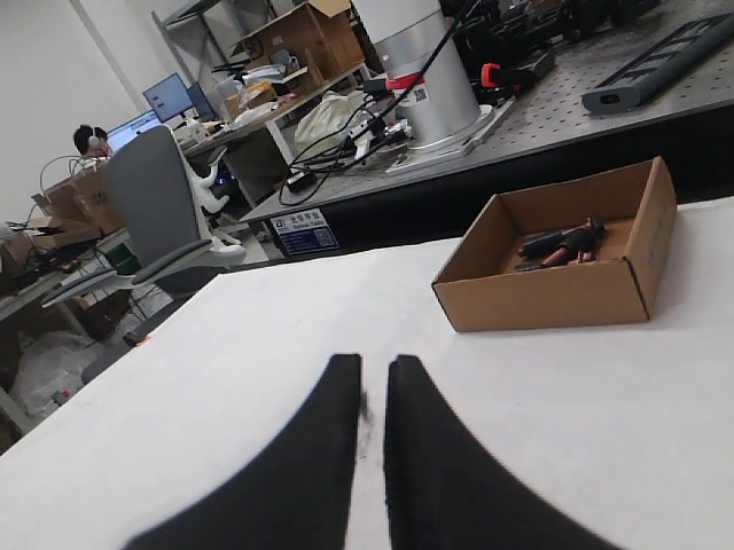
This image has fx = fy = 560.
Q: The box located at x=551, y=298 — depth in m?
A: About 0.39 meters
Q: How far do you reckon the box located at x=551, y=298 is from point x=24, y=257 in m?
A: About 1.98 meters
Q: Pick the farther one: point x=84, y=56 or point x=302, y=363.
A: Point x=84, y=56
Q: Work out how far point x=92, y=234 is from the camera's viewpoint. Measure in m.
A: About 1.95 meters
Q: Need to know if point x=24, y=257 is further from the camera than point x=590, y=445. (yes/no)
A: Yes
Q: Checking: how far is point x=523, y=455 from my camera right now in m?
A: About 0.32 meters
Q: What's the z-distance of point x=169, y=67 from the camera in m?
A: About 3.28 meters
